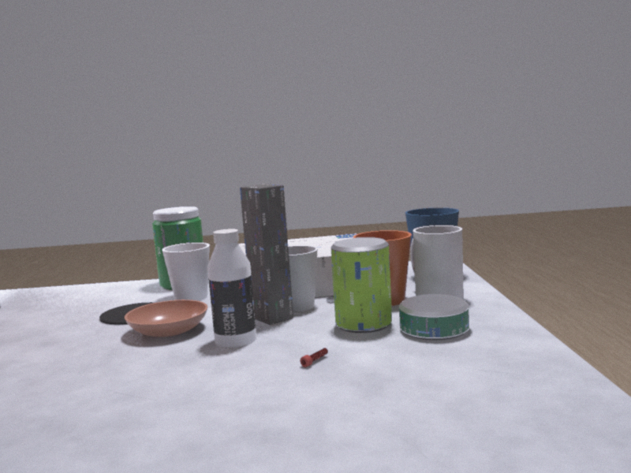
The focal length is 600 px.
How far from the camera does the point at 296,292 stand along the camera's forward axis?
0.850m

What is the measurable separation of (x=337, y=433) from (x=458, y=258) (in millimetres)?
393

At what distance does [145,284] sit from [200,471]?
668mm

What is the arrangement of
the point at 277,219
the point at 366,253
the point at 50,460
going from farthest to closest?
the point at 277,219 → the point at 366,253 → the point at 50,460

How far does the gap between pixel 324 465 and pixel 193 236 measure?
625 millimetres

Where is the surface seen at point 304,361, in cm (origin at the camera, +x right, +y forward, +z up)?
(-1.2, 65.7, -13.7)

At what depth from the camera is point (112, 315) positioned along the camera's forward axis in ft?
2.910

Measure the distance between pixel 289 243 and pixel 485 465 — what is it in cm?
63.4

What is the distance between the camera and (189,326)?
0.779 meters

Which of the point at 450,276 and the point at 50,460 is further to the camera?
the point at 450,276

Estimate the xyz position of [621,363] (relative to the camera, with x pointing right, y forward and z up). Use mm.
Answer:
(1082, 2117, -448)

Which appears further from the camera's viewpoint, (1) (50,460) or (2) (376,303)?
(2) (376,303)

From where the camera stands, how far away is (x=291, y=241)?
105.7cm

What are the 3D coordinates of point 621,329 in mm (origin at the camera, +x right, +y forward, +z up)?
(1245, 2436, -381)

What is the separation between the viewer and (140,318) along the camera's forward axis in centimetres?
82.7

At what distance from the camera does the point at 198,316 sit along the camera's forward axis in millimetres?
782

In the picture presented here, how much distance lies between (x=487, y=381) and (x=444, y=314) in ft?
0.404

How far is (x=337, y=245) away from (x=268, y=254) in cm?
9.9

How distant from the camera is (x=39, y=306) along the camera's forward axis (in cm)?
98.3

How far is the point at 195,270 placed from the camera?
0.935 metres

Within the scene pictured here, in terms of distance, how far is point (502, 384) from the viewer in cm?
58.1

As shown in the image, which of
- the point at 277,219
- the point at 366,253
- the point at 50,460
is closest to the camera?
the point at 50,460
